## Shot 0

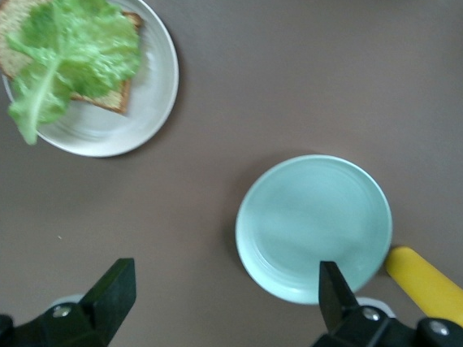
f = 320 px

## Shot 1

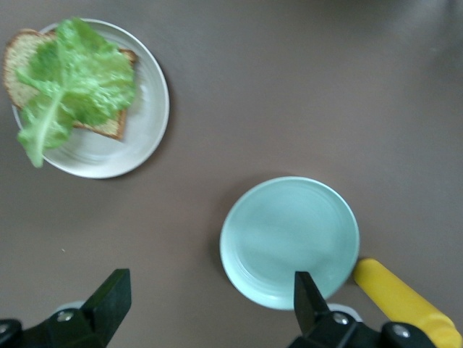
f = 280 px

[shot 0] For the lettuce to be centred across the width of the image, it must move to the right.
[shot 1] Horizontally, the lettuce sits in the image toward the left.
